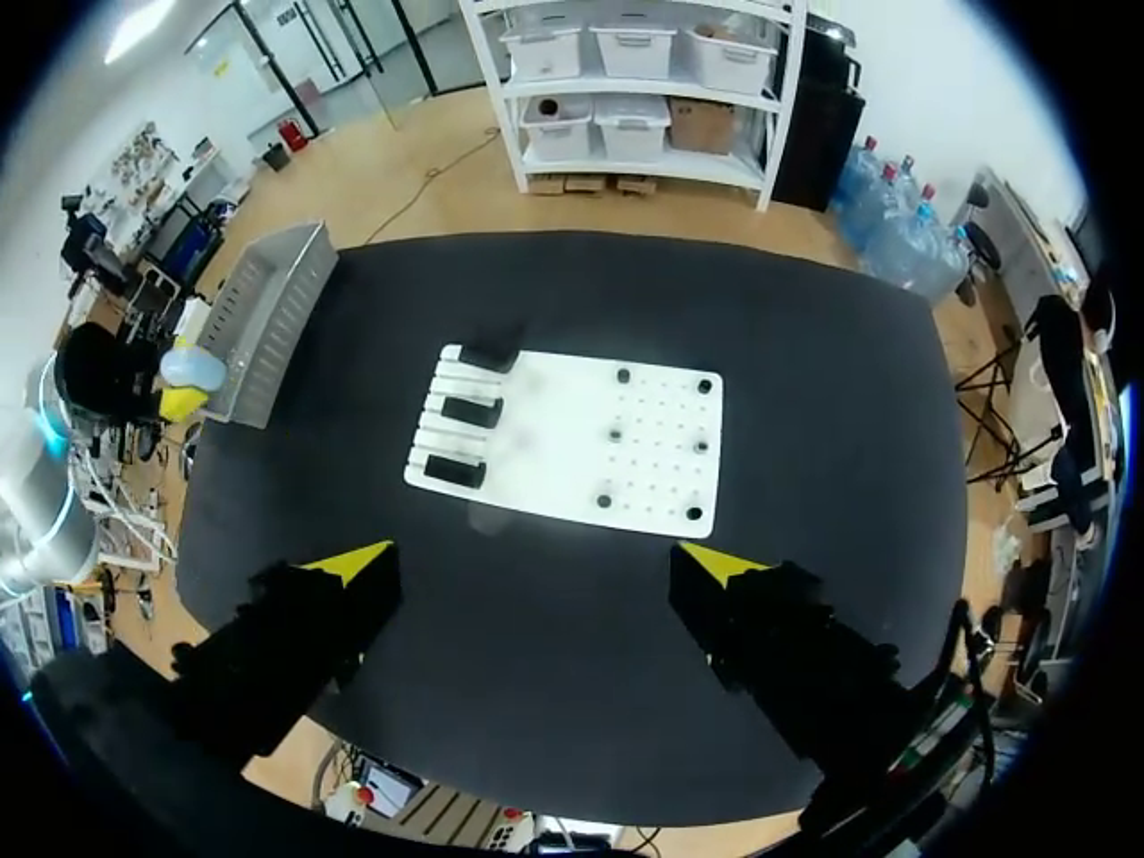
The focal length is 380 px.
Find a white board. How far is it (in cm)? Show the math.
Location: (558, 463)
Edge pixels: (557, 516), (576, 358)
Size in the image = √((576 - 557)² + (516 - 358)²) = 159 px
Physical size ≈ 15.4 cm
Depth = focal length × physical size / size in the image = 380 × 15.4 / 159 = 36.8 cm
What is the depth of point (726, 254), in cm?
39.7
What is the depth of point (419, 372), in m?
0.407
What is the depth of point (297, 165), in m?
2.454
